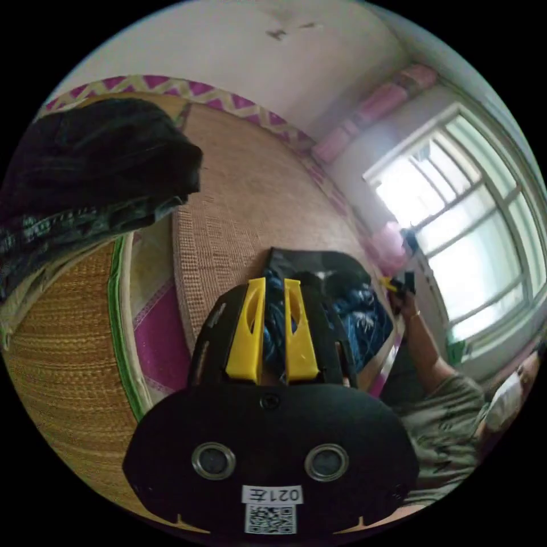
Does the surface at x=293, y=244 or the surface at x=293, y=152 sit farther from the camera? the surface at x=293, y=152
Based on this photo, what's the distance between the surface at x=204, y=201 and the surface at x=293, y=152? 1.703 meters
Is it the surface at x=396, y=259 or the surface at x=133, y=274 that's closer to the camera? the surface at x=133, y=274
Which would the camera see as farther away: the surface at x=204, y=201 or the surface at x=272, y=139? the surface at x=272, y=139
